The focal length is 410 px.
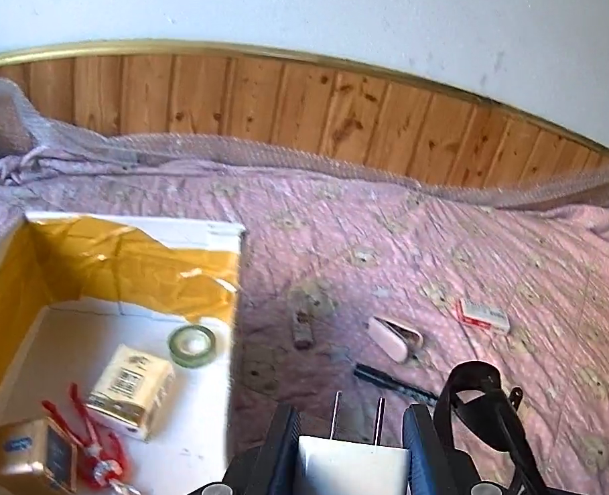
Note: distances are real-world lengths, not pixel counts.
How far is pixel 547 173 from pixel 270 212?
645 millimetres

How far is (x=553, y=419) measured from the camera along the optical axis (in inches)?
14.23

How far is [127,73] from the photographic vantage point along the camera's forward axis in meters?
0.60

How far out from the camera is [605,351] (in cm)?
48.1

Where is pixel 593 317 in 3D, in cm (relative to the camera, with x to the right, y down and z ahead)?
(47.8, 10.2, 55.3)

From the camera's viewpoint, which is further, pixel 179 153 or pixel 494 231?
pixel 494 231

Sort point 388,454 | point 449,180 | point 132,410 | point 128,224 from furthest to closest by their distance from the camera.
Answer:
point 449,180 → point 128,224 → point 132,410 → point 388,454

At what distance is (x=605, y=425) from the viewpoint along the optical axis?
14.19 inches

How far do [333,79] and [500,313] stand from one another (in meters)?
0.47

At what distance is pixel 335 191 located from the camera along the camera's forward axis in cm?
72.6

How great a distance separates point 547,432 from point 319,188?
1.739ft

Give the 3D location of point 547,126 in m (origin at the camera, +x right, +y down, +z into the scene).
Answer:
(0.512, -0.283, 0.754)

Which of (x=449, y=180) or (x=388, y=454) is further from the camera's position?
(x=449, y=180)

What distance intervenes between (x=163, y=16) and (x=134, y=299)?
469mm

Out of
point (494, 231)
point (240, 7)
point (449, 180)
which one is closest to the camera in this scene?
point (240, 7)

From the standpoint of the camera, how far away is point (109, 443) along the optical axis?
0.28 metres

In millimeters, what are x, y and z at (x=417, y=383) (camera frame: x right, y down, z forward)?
(113, 136, 387)

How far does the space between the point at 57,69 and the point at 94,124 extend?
13.0cm

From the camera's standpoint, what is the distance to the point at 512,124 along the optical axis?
29.44 inches

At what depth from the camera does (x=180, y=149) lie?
0.67 meters

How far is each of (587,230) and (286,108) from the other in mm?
759

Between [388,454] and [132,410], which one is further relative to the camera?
[132,410]

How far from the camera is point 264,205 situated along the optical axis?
64.8cm
